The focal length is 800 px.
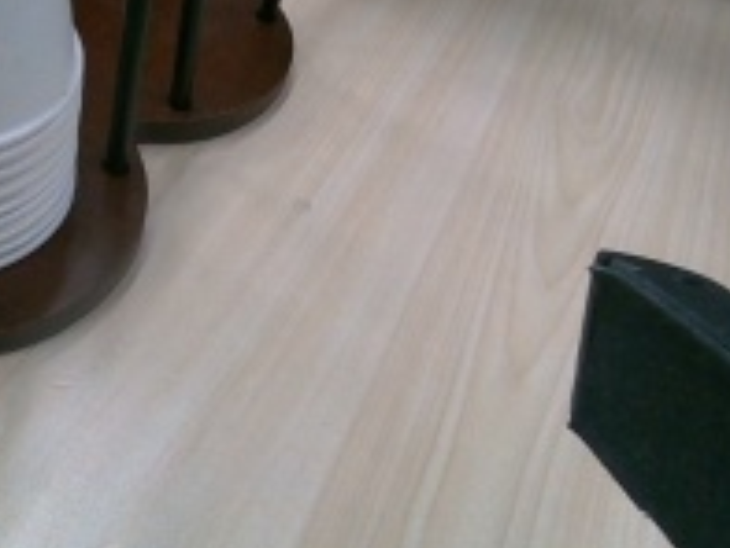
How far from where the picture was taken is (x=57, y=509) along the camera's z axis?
175 mm

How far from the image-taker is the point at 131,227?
0.717 feet

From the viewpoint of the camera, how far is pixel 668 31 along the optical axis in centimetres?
40.4

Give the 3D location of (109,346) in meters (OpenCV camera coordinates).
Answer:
(-0.067, 0.019, 0.205)

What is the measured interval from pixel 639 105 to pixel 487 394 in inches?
6.94

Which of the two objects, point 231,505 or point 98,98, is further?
point 98,98

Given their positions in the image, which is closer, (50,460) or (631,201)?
(50,460)

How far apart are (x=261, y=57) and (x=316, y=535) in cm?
16.8

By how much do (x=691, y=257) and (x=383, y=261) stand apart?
11.5 cm

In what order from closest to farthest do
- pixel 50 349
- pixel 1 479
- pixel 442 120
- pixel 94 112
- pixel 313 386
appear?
pixel 1 479, pixel 50 349, pixel 313 386, pixel 94 112, pixel 442 120

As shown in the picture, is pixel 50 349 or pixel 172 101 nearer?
pixel 50 349

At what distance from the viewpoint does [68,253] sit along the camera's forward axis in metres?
0.206

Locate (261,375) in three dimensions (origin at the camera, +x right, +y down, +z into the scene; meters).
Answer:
(-0.028, 0.027, 0.215)

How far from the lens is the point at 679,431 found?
0.287 feet

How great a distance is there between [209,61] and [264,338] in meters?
0.109

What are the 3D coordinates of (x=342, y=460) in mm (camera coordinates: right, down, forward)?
(-6, 47, 208)

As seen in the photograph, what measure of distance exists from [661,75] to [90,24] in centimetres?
24.6

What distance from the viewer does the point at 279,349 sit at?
223mm

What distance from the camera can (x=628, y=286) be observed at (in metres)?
0.094

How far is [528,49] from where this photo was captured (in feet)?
1.177

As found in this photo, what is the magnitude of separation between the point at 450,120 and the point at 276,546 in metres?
0.180

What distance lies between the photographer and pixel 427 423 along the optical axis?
22.4cm

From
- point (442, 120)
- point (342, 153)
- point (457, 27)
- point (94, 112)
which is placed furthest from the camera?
point (457, 27)
